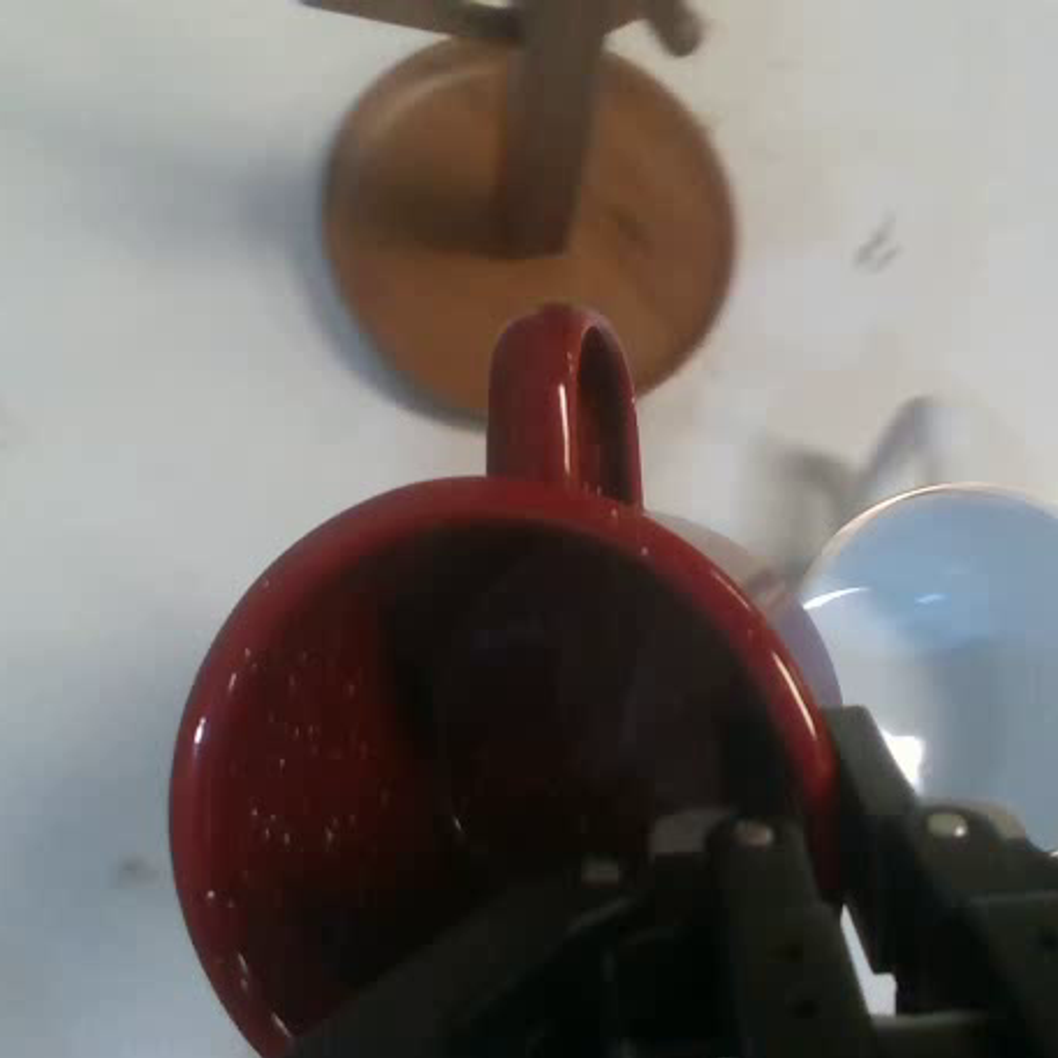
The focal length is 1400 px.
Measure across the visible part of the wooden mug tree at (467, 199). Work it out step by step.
Real span ≈ 14.5 cm
Edges: (326, 211), (723, 179)
Span in pixels = √((723 - 326)² + (211 - 179)²) = 398 px
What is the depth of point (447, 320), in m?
0.49
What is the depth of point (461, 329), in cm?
48.8
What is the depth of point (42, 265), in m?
0.49
